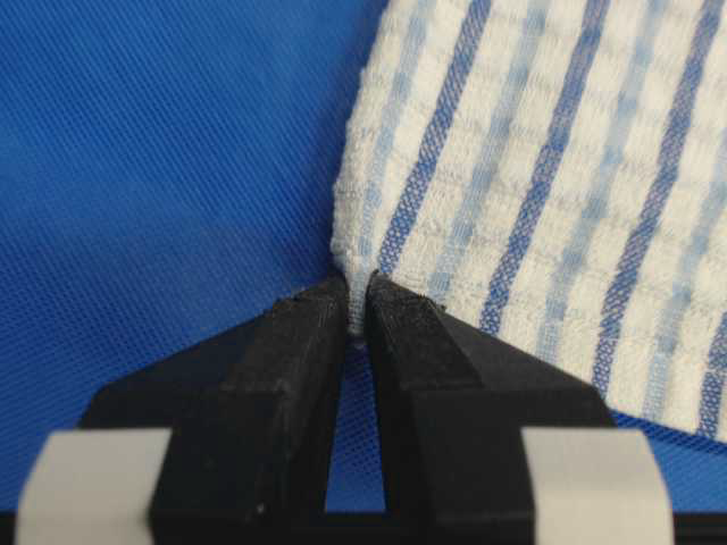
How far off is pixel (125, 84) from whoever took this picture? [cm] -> 16.1
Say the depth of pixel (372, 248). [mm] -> 168
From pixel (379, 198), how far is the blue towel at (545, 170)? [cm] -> 4.1
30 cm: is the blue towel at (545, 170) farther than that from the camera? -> No
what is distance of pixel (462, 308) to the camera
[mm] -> 172
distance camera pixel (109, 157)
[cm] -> 15.9
